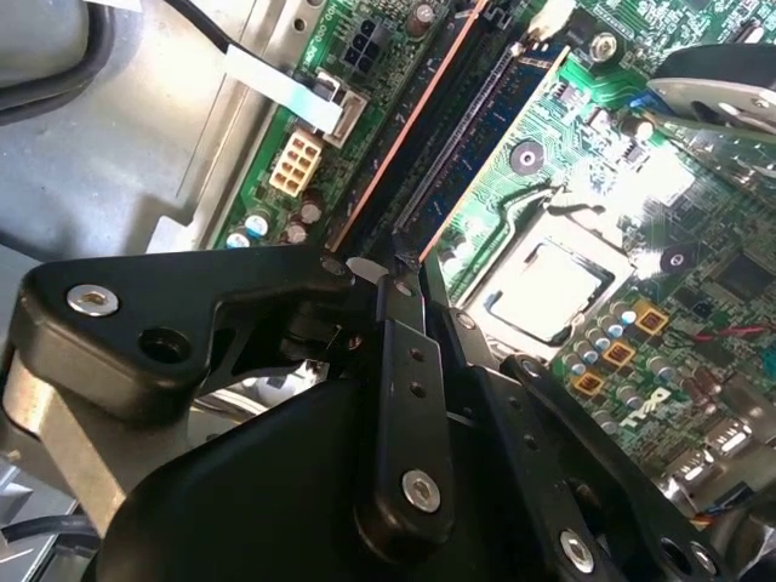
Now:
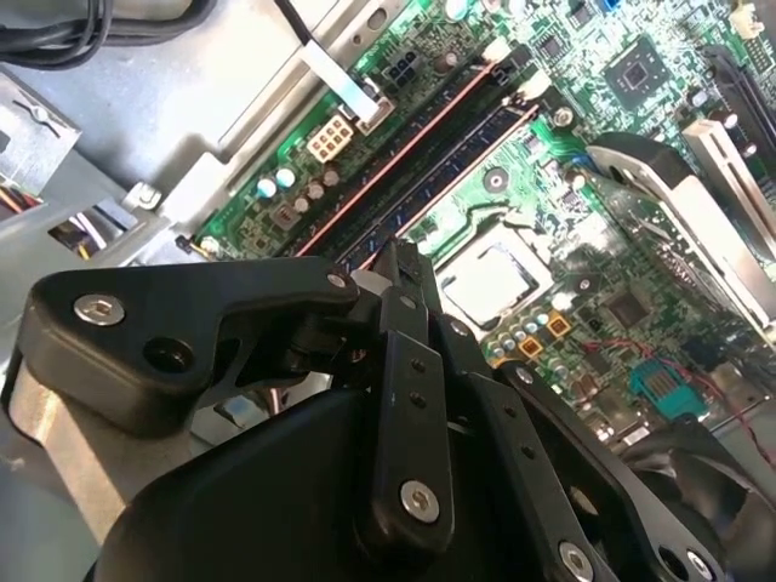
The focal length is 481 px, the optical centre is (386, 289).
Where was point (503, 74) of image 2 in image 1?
[503, 13]
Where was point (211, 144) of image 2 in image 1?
[169, 203]
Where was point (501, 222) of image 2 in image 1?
[546, 210]
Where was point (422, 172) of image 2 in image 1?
[426, 174]
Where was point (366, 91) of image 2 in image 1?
[319, 92]
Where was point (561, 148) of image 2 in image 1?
[609, 91]
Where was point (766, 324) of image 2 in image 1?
out of view
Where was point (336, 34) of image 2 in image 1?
[272, 25]
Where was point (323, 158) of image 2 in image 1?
[293, 190]
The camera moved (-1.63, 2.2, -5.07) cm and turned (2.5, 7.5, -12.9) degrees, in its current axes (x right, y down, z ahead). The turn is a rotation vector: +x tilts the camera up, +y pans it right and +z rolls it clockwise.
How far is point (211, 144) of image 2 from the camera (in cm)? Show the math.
Same point in image 1: (169, 203)
Lens distortion: small
Corrected for the turn = (169, 203) rotated by (-2.5, -7.5, 12.9) degrees = (116, 163)
Shift in x = 116 - 211 = -95 px
Pixels from centre = 116 - 386 = -270 px
Depth = (focal length * move right - pixels from centre * move ahead) / shift = (481 * (-1.63) - (-270) * (-5.07)) / (-95) = (-784.03 - 1368.9) / (-95) = -2152.93 / (-95) = 22.7 cm
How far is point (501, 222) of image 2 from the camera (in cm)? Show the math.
Same point in image 1: (546, 210)
Lens distortion: small
Corrected for the turn = (546, 210) rotated by (-2.5, -7.5, 12.9) degrees = (489, 263)
Shift in y = 263 - 222 = 41 px
Pixels from centre = 263 - 289 = -26 px
Depth = (focal length * move down - pixels from centre * move ahead) / shift = (481 * 2.2 - (-26) * (-5.07)) / 41 = (1058.2 - 131.82) / 41 = 926.38 / 41 = 22.6 cm
